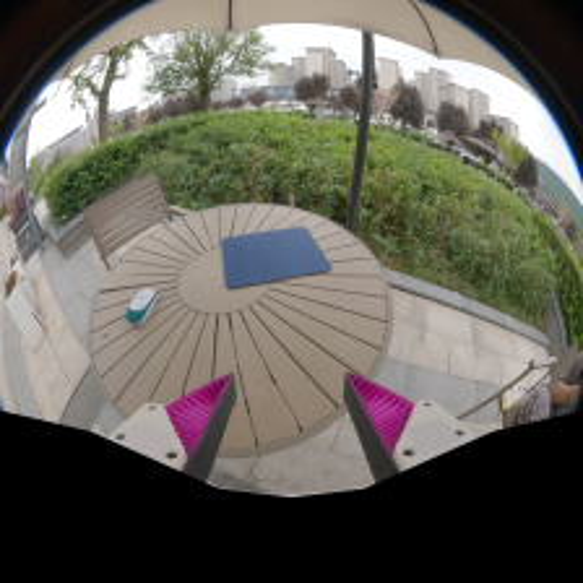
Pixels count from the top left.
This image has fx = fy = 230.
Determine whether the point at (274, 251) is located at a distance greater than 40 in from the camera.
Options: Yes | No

No

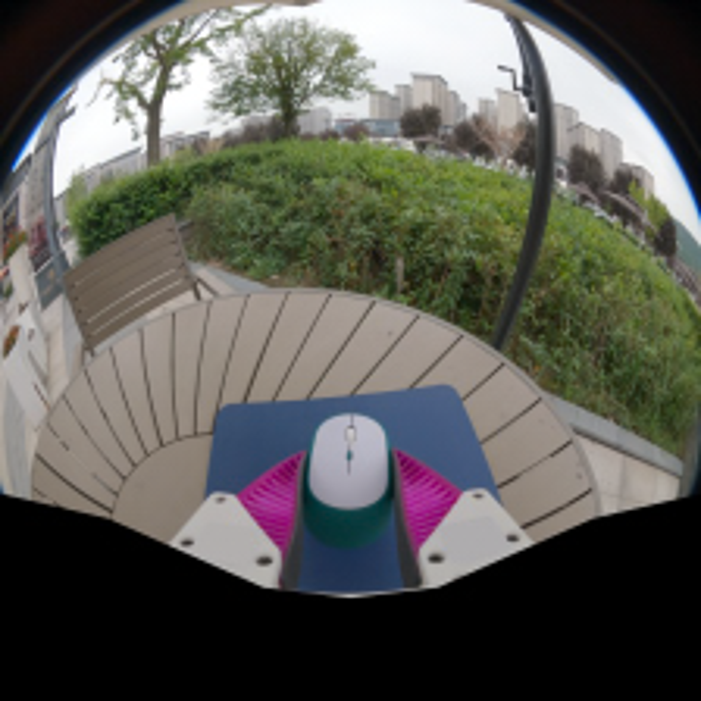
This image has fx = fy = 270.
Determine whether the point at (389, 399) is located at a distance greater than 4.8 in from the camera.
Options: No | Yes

Yes

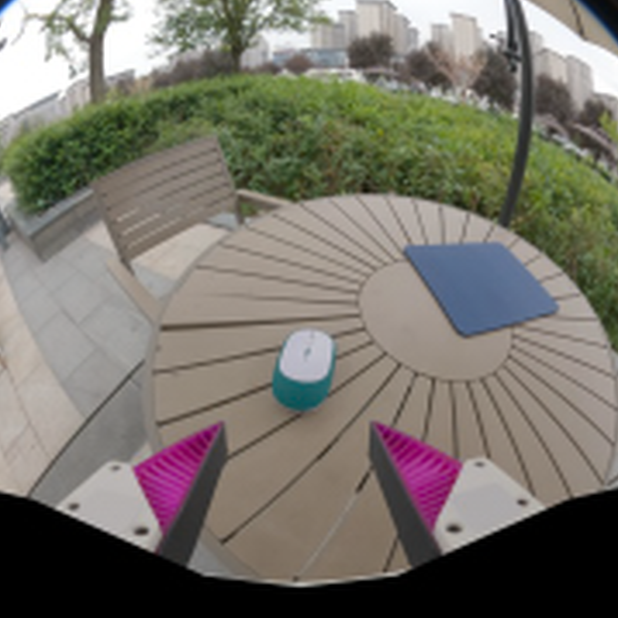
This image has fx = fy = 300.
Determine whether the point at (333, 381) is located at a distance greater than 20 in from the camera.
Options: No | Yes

No

